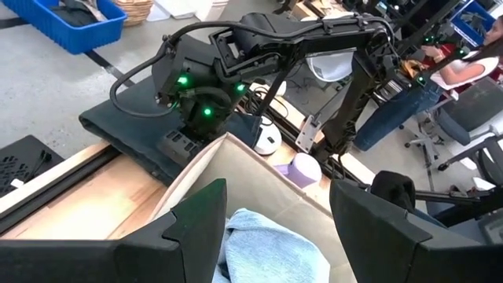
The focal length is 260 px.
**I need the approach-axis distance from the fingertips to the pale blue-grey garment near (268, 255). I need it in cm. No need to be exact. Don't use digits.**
Eleven centimetres

